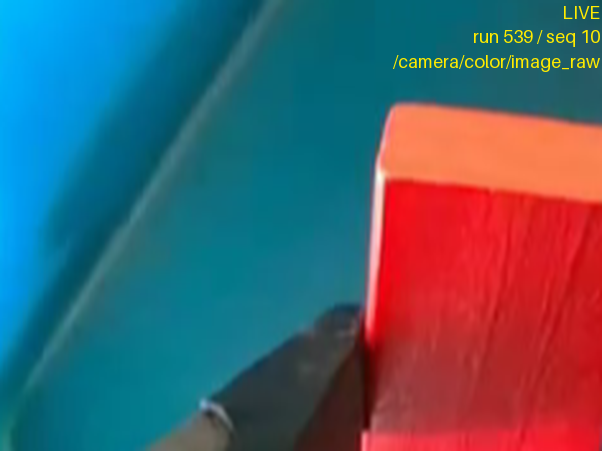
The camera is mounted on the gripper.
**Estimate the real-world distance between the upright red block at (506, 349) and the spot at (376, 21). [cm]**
9.4cm

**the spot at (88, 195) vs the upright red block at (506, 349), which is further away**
The spot at (88, 195)

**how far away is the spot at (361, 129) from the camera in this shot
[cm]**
17.0cm

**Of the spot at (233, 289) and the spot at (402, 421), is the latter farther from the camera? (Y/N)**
N

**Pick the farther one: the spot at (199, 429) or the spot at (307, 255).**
The spot at (307, 255)

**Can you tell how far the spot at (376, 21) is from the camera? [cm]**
16.7cm

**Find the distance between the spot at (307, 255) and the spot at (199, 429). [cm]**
10.5cm

